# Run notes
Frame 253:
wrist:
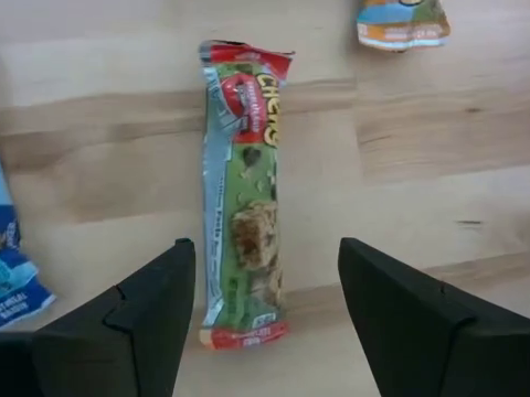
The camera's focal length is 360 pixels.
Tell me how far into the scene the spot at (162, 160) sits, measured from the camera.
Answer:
0.165 m, roughly.
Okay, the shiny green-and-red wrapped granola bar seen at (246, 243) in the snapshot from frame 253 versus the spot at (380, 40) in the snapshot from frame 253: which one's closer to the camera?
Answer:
The closer one is the shiny green-and-red wrapped granola bar seen at (246, 243) in the snapshot from frame 253.
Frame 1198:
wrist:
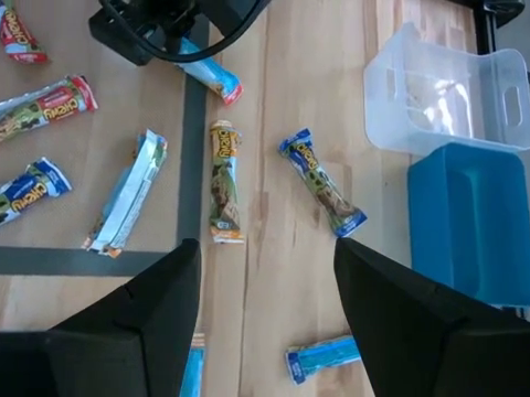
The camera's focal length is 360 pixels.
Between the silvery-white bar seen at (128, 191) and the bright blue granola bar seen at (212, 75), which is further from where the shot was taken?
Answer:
The bright blue granola bar, I'd say.
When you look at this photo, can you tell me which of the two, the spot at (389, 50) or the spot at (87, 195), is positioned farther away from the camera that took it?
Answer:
The spot at (389, 50) is further.
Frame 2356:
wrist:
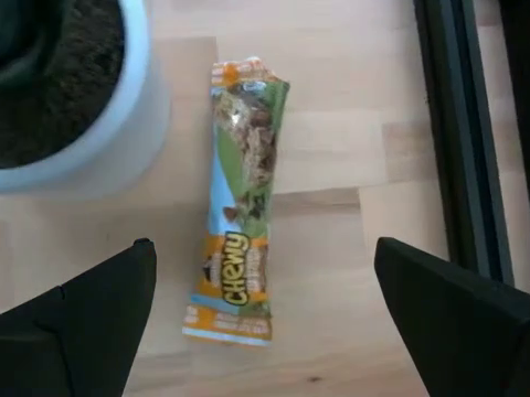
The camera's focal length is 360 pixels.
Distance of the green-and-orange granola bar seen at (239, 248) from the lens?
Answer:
0.167 m, roughly.
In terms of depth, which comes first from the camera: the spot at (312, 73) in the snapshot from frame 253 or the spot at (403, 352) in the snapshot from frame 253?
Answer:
It looks like the spot at (403, 352) in the snapshot from frame 253 is nearer.
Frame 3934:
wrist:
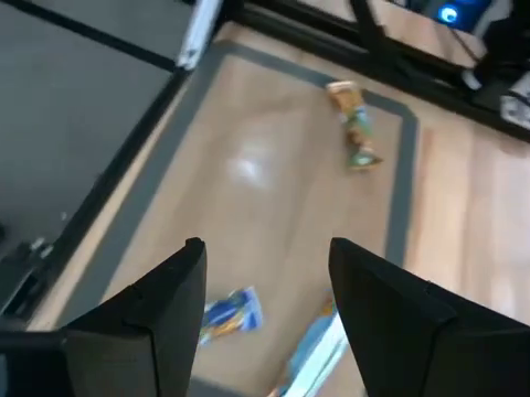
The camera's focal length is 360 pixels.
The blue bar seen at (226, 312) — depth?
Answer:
It's about 0.304 m away.
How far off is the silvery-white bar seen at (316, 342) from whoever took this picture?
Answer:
0.310 m, roughly.
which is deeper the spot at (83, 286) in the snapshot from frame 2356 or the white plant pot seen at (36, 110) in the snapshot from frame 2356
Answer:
I think the white plant pot seen at (36, 110) in the snapshot from frame 2356.
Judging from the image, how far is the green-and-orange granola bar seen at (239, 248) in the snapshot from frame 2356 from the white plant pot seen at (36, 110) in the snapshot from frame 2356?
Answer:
My estimate is 0.098 m.
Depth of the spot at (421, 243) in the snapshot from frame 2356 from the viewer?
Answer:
Close to 0.203 m.
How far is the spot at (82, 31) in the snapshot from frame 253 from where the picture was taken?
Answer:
Maybe 0.165 m.
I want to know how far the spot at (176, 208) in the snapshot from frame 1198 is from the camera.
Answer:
Somewhere near 0.371 m.
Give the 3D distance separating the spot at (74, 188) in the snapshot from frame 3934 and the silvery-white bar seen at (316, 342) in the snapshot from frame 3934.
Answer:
Estimated: 1.156 m.
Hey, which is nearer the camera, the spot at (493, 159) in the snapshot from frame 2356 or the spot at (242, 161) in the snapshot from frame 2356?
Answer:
The spot at (242, 161) in the snapshot from frame 2356 is closer to the camera.
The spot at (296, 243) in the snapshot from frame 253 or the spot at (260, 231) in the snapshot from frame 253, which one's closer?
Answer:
I'd say the spot at (260, 231) in the snapshot from frame 253.
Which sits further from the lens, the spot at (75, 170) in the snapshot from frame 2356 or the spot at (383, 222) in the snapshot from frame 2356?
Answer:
The spot at (383, 222) in the snapshot from frame 2356, I'd say.
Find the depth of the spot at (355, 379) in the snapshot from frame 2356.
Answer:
It's roughly 0.192 m from the lens.
